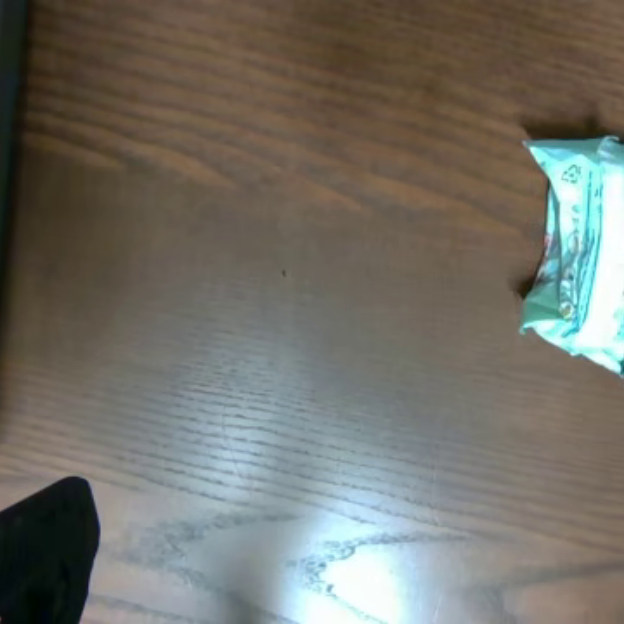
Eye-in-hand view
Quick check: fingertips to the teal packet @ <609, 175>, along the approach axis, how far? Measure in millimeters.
Close to 209 mm.
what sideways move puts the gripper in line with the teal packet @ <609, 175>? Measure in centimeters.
Maybe 12.2 cm to the right.
